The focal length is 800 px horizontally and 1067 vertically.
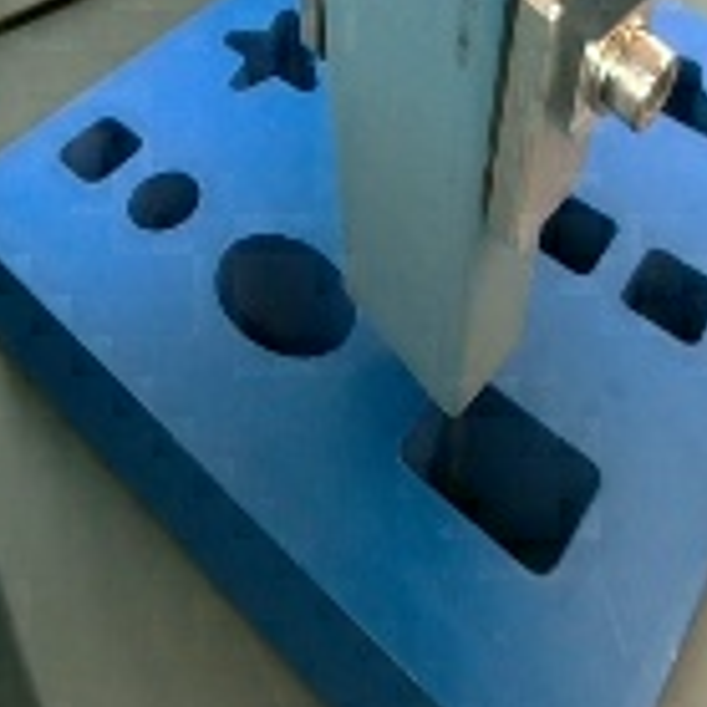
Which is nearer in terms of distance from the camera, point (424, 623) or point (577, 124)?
point (577, 124)

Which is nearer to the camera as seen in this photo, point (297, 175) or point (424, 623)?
point (424, 623)

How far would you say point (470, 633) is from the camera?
0.561ft

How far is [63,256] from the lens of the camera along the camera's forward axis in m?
0.24

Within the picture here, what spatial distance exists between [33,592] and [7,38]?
0.25m

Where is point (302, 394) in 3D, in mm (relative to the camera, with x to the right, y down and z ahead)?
(-13, 7, 206)

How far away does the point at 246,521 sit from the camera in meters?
0.19

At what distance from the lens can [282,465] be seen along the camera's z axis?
0.639 feet

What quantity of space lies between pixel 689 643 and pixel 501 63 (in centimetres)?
15.9

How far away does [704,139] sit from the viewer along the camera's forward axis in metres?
0.26

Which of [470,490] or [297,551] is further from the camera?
[470,490]

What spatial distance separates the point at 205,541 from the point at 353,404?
0.05m

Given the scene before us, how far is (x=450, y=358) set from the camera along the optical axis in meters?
0.17

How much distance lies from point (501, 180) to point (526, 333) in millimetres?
89

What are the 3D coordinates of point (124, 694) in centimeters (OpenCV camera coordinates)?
(-6.1, 6.8, 22.0)

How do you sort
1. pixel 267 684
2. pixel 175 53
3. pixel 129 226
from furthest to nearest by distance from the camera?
pixel 175 53, pixel 129 226, pixel 267 684

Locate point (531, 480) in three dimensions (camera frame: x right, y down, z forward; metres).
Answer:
(0.047, 0.025, 0.212)

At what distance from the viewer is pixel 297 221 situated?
24.1cm

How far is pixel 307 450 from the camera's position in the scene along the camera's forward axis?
197mm

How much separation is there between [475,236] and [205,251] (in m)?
0.11

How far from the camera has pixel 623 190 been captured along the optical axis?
9.57 inches

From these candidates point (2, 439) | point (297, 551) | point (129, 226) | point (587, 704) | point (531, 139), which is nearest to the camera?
point (531, 139)

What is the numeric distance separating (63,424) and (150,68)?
10.0 centimetres
